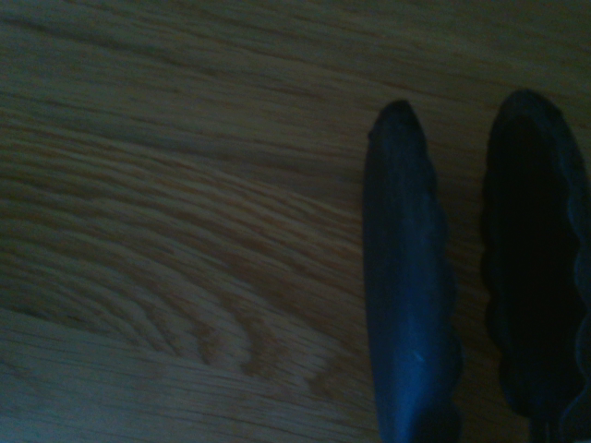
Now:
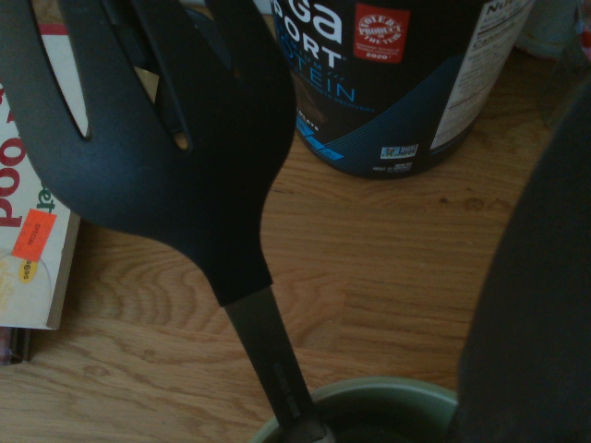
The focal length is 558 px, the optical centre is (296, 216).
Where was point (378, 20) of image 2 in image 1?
out of view
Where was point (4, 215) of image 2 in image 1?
out of view
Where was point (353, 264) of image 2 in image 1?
out of view
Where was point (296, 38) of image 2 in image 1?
out of view
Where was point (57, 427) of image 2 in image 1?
out of view
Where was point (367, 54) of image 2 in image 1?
out of view
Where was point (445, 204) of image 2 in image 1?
out of view
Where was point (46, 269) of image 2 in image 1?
out of view
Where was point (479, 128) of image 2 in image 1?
out of view
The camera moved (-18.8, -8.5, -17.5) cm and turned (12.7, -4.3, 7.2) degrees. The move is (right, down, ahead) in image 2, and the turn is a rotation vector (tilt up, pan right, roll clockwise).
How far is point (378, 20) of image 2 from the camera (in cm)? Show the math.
Match in image 1: out of view, so can't triangulate
Depth ≈ 21.5 cm
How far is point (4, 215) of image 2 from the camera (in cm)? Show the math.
Match in image 1: out of view, so can't triangulate
Depth ≈ 35.0 cm
